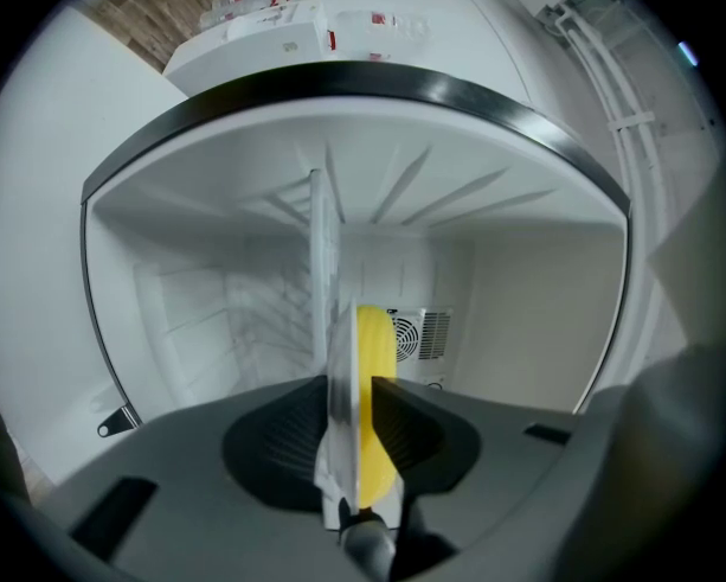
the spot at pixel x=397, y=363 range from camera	292 mm
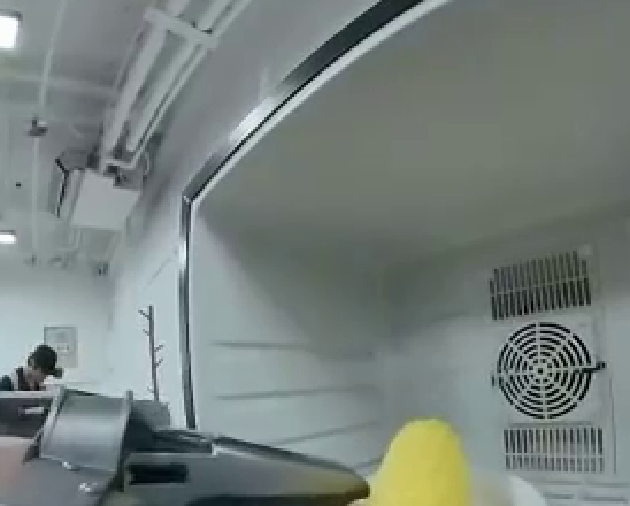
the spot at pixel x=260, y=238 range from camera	307 mm
